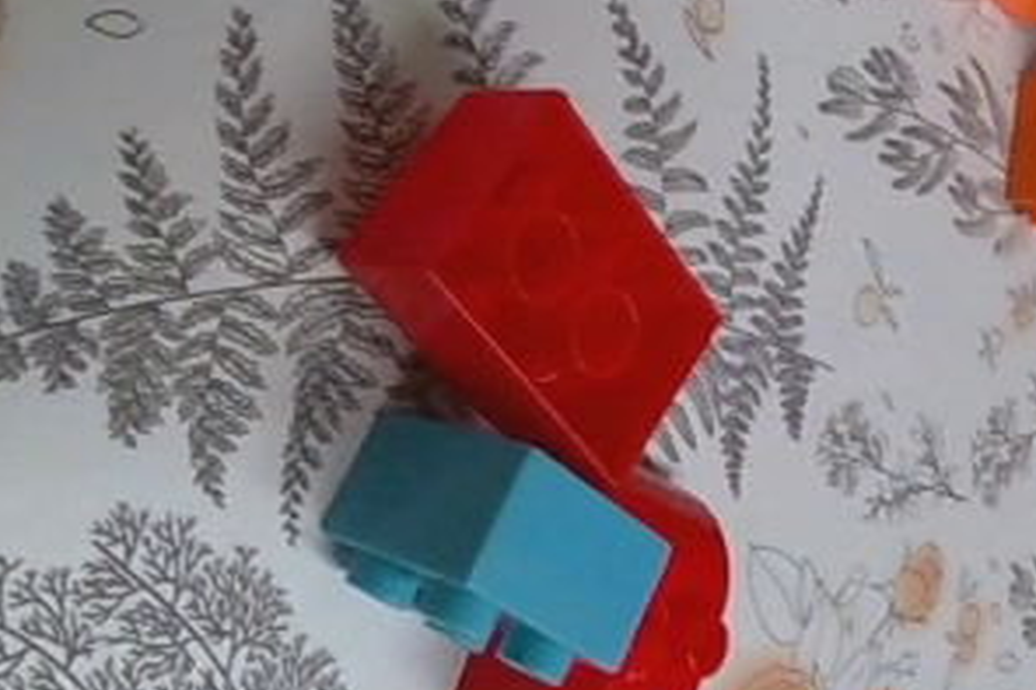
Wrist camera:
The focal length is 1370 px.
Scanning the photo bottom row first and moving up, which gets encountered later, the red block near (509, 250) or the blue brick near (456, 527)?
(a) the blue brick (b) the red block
b

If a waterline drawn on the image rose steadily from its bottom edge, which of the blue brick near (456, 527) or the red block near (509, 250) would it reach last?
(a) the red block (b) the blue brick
a

